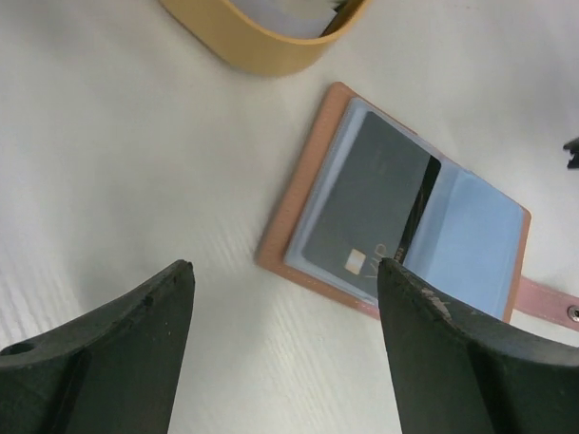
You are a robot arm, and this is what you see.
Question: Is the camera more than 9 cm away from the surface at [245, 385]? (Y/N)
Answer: Y

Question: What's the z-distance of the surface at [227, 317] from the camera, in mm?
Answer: around 186 mm

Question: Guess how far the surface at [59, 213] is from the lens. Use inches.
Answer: around 6.5 in

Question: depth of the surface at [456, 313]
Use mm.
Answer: around 92 mm

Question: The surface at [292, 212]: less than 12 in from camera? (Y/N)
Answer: Y

